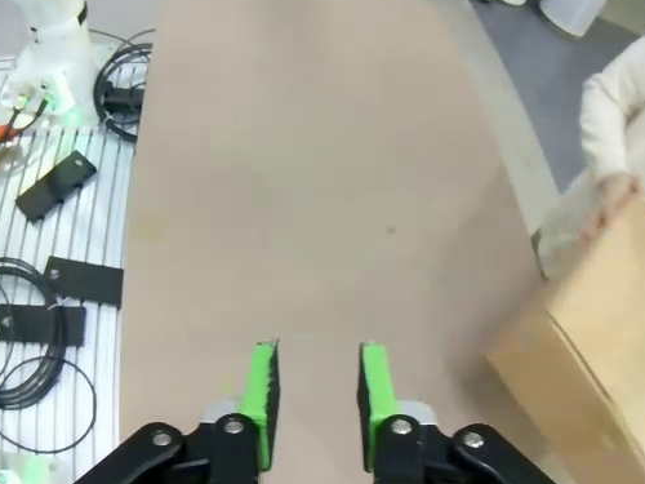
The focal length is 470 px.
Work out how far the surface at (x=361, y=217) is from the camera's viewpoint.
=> 0.65 meters
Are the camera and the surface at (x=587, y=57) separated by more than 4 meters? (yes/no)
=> No
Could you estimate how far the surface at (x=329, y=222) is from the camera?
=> 0.63 meters
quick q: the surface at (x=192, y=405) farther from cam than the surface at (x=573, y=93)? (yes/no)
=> No
